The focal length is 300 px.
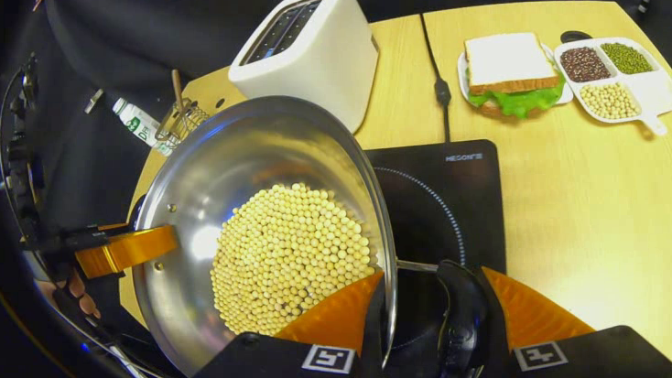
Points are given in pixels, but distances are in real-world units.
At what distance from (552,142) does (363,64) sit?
0.29 metres

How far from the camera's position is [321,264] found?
21.2 centimetres

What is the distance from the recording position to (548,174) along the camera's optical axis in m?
0.24

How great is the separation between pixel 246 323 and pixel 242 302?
22mm

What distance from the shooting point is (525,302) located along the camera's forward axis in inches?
3.61

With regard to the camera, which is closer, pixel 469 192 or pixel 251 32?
pixel 469 192

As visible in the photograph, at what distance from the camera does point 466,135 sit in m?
0.31

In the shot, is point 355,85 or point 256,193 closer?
point 256,193

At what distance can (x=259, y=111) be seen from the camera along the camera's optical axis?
218 millimetres

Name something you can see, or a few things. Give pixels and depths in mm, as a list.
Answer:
- cooktop (451, 189): 249 mm
- divided tray (621, 78): 205 mm
- sandwich (511, 74): 263 mm
- toaster (309, 51): 281 mm

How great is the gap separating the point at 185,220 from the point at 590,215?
15.86 inches

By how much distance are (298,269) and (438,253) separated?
112mm

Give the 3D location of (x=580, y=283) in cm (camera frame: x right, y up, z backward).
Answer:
(20.6, -11.1, -18.7)

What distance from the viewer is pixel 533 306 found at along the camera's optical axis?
8.8cm

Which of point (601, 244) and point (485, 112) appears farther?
point (485, 112)

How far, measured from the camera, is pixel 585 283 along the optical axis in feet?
0.60

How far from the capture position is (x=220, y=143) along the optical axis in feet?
0.83

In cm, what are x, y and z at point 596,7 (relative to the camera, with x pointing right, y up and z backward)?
(44.0, 36.4, -27.1)
